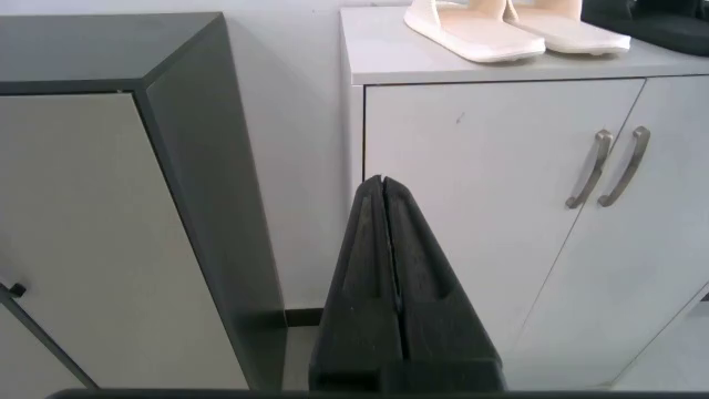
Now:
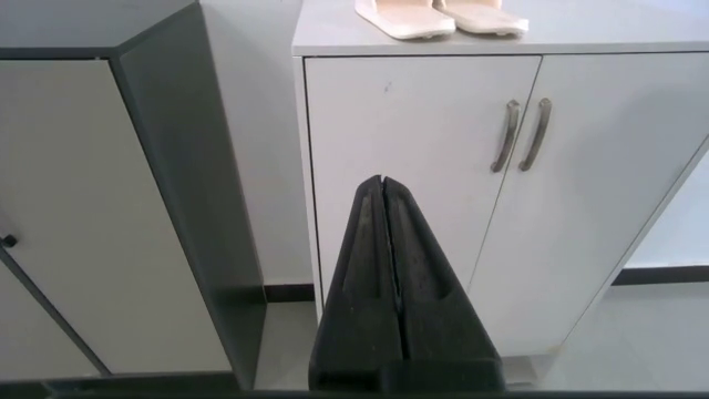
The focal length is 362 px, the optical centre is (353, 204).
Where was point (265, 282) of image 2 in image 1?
[286, 306]
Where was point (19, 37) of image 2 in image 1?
[26, 64]
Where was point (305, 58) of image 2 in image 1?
[366, 86]
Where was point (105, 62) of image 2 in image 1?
[129, 95]
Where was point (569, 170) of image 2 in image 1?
[656, 203]
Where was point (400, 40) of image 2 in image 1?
[478, 64]
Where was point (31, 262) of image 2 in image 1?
[42, 311]
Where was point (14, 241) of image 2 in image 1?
[23, 290]
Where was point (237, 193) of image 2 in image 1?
[261, 218]
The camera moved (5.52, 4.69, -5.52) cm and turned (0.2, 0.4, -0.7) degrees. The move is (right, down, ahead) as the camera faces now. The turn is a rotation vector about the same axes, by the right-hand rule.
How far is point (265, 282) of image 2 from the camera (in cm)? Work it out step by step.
Same point in image 1: (286, 306)
Lens distortion: small
Without the rotation = (286, 306) rotated by (-0.2, -0.4, 0.7) degrees = (282, 307)
Parallax in y = 307 - 282 = 25 px
Pixels from centre = 307 - 204 = 103 px
Depth = (focal length * move down - pixels from centre * move ahead) / parallax = (362 * 4.69 - 103 * (-5.52)) / 25 = (1697.78 - (-568.56)) / 25 = 2266.34 / 25 = 90.7 cm
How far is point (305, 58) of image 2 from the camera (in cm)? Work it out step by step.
Same point in image 1: (366, 86)
Lens distortion: small
Without the rotation = (366, 86) rotated by (-0.2, -0.4, 0.7) degrees = (365, 88)
Parallax in x = 365 - 305 = 60 px
Pixels from centre = 365 - 353 = 12 px
Depth = (focal length * move right - pixels from centre * move ahead) / parallax = (362 * 5.52 - 12 * (-5.52)) / 60 = (1998.24 - (-66.24)) / 60 = 2064.48 / 60 = 34.4 cm
